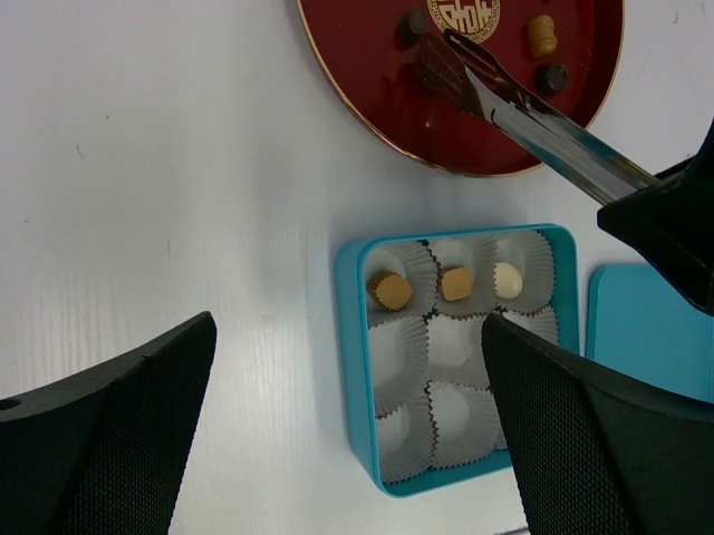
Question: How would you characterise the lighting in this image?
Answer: Somewhat dim and uneven

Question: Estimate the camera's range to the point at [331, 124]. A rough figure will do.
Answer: 333 mm.

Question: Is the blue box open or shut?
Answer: The blue box is open.

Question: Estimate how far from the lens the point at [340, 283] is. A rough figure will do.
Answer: 326 mm.

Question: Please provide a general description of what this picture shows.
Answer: Metal tongs reach over a red plate holding small dark and tan pieces, while a blue box with fluted paper cups sits nearby on a white surface between black gripper fingers.

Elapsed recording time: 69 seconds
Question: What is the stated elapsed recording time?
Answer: The stated elapsed recording time is 69 seconds.

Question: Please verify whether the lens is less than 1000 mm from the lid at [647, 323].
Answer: Yes.

